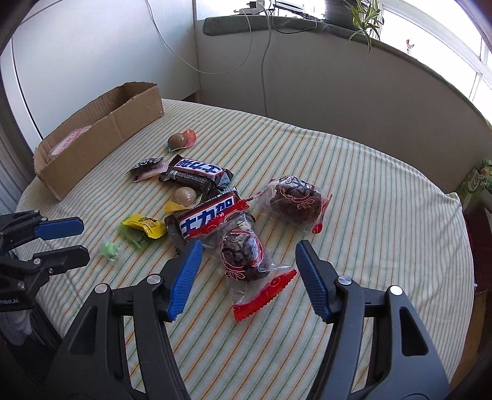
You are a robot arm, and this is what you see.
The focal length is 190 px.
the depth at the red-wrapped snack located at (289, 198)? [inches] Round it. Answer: About 6in
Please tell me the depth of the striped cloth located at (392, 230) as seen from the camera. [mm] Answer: About 161mm
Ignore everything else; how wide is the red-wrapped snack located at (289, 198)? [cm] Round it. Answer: About 4cm
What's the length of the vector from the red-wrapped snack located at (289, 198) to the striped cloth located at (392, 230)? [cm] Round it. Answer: About 13cm
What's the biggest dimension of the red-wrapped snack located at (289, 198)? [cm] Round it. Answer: About 6cm
